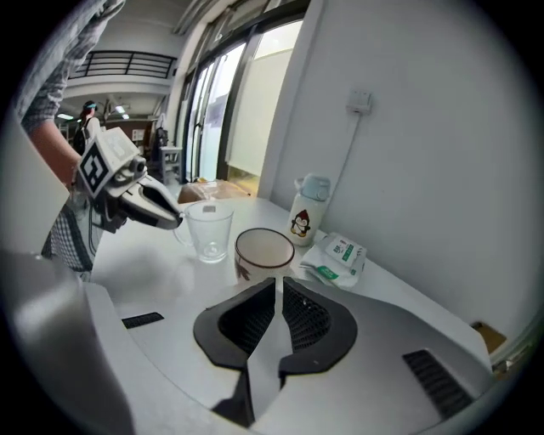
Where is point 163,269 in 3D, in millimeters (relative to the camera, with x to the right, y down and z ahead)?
(-205, 98, 179)

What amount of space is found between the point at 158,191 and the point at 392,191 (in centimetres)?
62.8

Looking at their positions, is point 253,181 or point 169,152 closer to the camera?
point 253,181

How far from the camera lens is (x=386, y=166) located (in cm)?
33.7

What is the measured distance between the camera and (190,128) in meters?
1.836

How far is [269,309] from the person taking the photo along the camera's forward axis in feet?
0.306

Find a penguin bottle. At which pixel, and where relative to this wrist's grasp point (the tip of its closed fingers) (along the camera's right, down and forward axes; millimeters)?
[308, 212], offset (80, -61, 183)

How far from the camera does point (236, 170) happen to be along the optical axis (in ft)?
4.660

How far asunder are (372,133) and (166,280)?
26.51 inches

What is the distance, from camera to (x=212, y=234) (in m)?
0.199

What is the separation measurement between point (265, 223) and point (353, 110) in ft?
1.718

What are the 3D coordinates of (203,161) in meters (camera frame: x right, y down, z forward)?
(-1.119, -0.835, 1.732)

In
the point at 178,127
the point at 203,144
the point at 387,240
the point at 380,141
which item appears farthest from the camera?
the point at 178,127

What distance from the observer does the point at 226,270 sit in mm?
222

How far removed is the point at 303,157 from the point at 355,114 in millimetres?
266

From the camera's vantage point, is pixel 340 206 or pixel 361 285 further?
pixel 340 206

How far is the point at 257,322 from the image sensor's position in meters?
0.079

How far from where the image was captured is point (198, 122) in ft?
5.037
